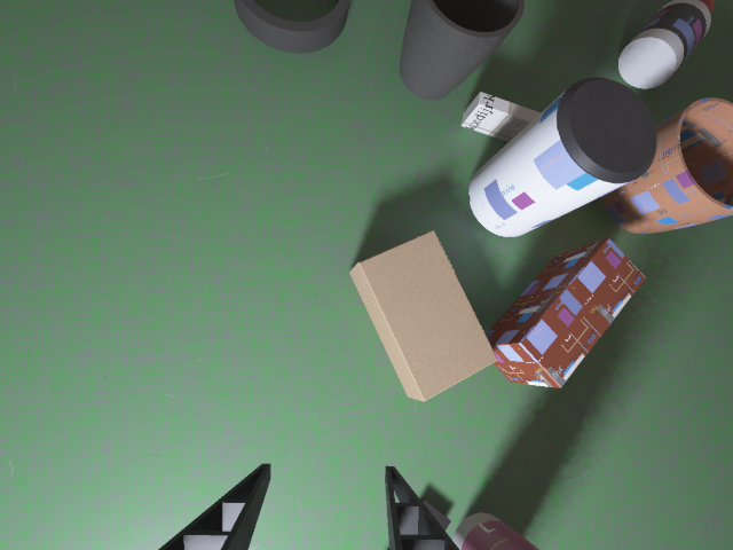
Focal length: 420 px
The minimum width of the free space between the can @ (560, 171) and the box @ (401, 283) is 5.3 cm.
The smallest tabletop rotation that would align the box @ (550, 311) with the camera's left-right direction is 44 degrees.
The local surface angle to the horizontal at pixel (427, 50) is 83 degrees.
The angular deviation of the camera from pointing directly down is 16 degrees.
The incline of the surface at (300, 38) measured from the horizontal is 90 degrees.
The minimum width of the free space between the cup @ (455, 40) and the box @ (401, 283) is 11.9 cm.
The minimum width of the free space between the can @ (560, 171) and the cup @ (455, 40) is 5.8 cm.
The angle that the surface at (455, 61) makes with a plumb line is 6 degrees.
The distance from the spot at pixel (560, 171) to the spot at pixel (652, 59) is 23.9 cm.
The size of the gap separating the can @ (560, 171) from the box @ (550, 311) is 3.2 cm.
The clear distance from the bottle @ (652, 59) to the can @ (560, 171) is 16.1 cm.
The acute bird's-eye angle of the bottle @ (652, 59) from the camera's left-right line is 47 degrees.
